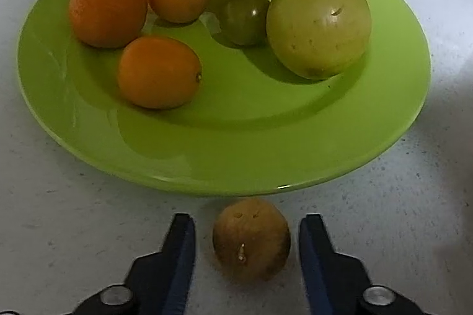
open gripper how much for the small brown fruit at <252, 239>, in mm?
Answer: The physical width of the small brown fruit at <252, 239> comes out to 25 millimetres.
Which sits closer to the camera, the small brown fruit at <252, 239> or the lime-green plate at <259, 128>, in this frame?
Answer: Checking the small brown fruit at <252, 239> against the lime-green plate at <259, 128>, the one with less depth is the small brown fruit.
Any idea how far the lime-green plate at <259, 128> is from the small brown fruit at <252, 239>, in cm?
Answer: The distance from the lime-green plate at <259, 128> to the small brown fruit at <252, 239> is 6 centimetres.
